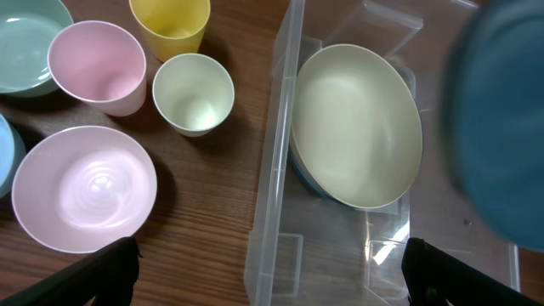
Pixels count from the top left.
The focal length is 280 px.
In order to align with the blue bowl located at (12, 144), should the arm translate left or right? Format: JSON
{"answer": "left"}
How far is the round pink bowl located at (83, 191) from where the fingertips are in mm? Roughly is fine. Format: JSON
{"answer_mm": 282}
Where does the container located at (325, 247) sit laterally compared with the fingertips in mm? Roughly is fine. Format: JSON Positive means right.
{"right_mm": 70}
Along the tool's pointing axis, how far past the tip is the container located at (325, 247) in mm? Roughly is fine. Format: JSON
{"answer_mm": 203}
